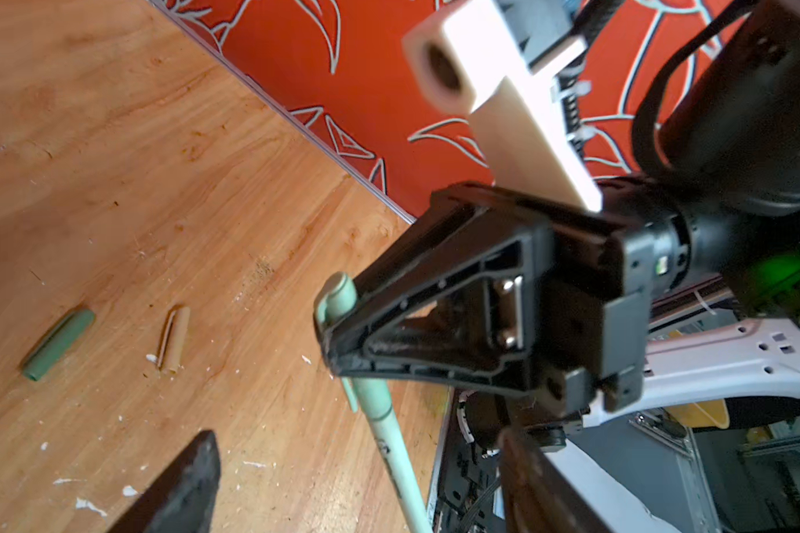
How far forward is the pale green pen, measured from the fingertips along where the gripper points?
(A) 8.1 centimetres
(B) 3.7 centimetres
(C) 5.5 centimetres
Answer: C
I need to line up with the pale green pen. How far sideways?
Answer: 0.5 centimetres to the left
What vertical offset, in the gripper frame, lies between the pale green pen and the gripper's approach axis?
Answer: 0.3 centimetres up
